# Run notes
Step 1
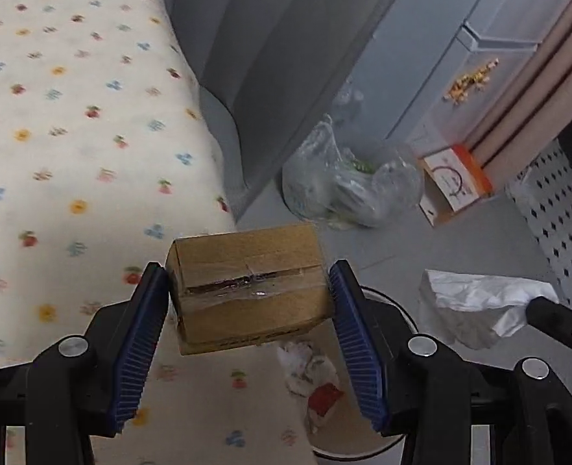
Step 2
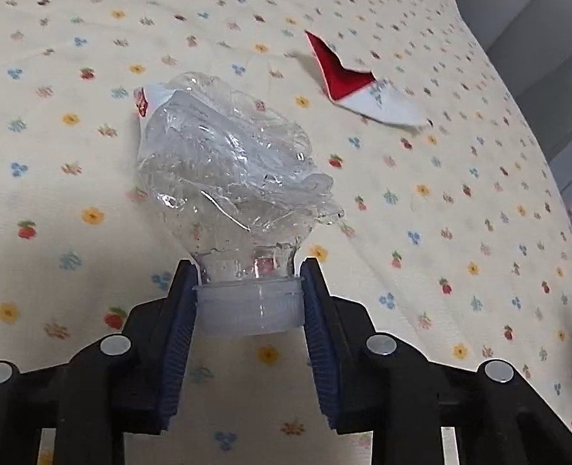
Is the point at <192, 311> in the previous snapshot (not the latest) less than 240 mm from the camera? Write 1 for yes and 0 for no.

1

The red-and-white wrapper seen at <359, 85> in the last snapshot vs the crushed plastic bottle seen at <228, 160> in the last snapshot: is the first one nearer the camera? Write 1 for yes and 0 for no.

0

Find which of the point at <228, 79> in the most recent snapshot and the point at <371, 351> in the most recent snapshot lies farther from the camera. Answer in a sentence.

Of the point at <228, 79> in the most recent snapshot and the point at <371, 351> in the most recent snapshot, the camera is farther from the point at <228, 79> in the most recent snapshot.

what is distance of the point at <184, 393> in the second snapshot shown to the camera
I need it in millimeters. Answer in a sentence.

The photo places the point at <184, 393> in the second snapshot shown at a depth of 118 mm.

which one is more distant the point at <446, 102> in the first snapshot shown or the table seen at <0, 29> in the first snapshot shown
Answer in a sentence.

Between the point at <446, 102> in the first snapshot shown and the table seen at <0, 29> in the first snapshot shown, the greater distance from the camera belongs to the point at <446, 102> in the first snapshot shown.

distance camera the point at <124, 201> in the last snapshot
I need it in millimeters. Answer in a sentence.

The point at <124, 201> in the last snapshot lies at roughly 142 mm from the camera.

